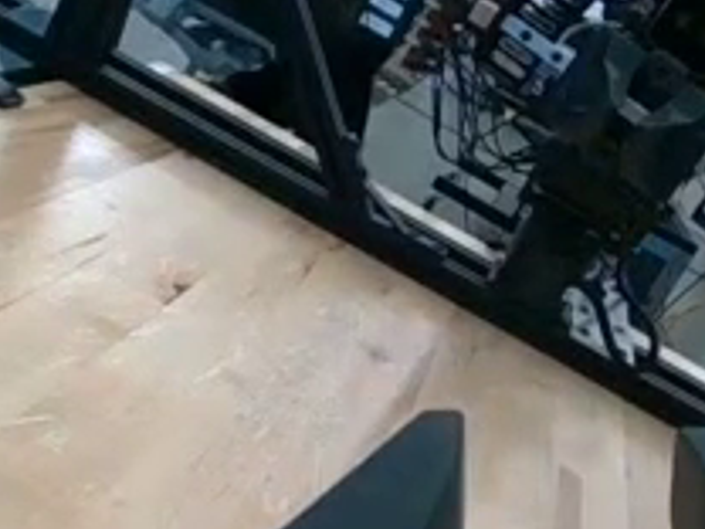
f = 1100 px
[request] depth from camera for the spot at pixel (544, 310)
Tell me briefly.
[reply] Measured from the camera, the spot at pixel (544, 310) is 0.750 m away.
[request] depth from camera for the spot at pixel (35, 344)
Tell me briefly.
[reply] Measured from the camera, the spot at pixel (35, 344) is 0.461 m away.
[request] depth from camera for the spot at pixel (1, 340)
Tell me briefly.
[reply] Measured from the camera, the spot at pixel (1, 340) is 0.451 m away.
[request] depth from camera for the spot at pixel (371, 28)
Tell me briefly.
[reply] Measured from the camera, the spot at pixel (371, 28) is 2.388 m away.
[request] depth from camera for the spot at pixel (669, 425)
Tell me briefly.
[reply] Measured from the camera, the spot at pixel (669, 425) is 0.749 m away.
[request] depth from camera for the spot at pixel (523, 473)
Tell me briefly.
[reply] Measured from the camera, the spot at pixel (523, 473) is 0.571 m away.
